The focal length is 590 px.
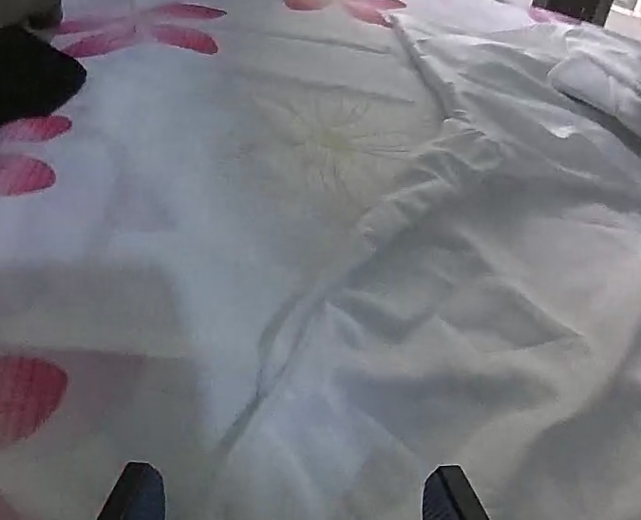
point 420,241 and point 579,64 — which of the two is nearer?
point 420,241

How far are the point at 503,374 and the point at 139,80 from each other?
0.201m

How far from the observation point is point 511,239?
20.9cm

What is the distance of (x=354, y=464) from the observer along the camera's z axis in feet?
0.434

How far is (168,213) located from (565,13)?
0.588m

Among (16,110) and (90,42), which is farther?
(90,42)

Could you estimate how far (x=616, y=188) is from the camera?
0.263m

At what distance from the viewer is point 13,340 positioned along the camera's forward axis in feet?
0.454

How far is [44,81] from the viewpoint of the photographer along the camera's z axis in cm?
22.6

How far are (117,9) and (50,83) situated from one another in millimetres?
118

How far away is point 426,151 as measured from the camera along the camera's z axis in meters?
0.241

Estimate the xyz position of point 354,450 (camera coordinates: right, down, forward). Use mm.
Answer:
(8, 45, 135)

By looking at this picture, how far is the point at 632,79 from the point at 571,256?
16.6 centimetres

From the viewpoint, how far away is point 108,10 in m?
0.315

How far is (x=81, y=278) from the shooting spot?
15.9cm

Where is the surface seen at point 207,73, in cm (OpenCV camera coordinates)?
(-5.3, -9.0, 26.8)

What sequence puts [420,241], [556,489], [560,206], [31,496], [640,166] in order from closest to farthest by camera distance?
[31,496]
[556,489]
[420,241]
[560,206]
[640,166]

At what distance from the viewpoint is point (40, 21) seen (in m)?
0.256

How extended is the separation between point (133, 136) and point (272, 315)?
10.3cm

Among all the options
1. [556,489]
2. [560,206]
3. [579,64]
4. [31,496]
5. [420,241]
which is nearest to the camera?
[31,496]

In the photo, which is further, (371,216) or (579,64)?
(579,64)

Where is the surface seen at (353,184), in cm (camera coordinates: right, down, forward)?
(1.2, -2.8, 21.7)

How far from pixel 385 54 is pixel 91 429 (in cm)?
27.0
